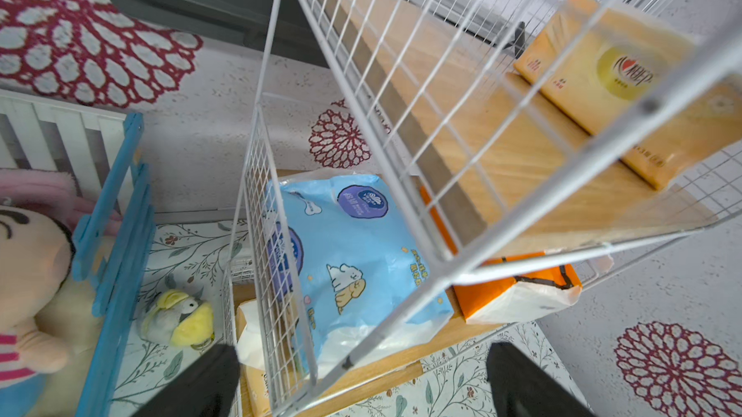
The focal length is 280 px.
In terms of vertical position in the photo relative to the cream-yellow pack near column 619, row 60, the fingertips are further down.
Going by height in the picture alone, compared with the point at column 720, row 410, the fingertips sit higher.
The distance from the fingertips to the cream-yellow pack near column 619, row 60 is 21.4 centimetres.
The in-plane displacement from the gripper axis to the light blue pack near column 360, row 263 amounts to 0.7 centimetres to the left and 3.3 centimetres down.
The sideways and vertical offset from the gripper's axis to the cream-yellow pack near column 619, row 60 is 15.3 centimetres to the right and 8.3 centimetres up.
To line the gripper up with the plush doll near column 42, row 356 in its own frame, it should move 25.8 centimetres to the left and 11.4 centimetres down.
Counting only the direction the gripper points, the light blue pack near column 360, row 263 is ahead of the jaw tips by 8.8 centimetres.
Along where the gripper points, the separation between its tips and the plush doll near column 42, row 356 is 8.0 centimetres.
